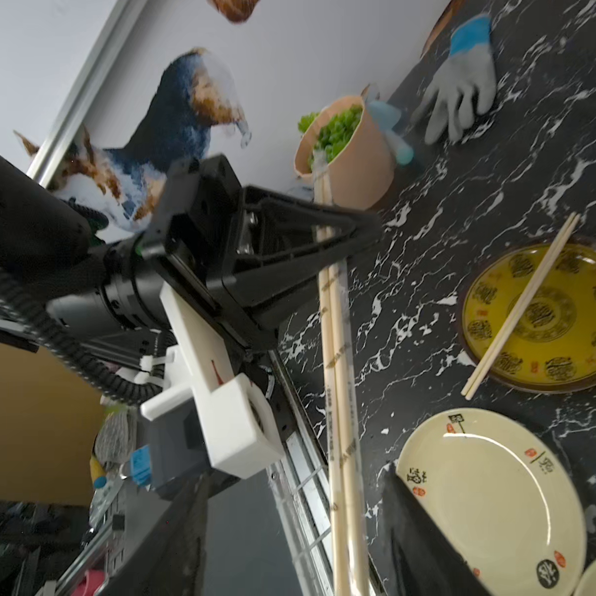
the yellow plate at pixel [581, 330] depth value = 29.8cm.
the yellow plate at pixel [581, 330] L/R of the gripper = Right.
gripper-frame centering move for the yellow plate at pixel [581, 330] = Right: 25.0cm, then down: 6.6cm.
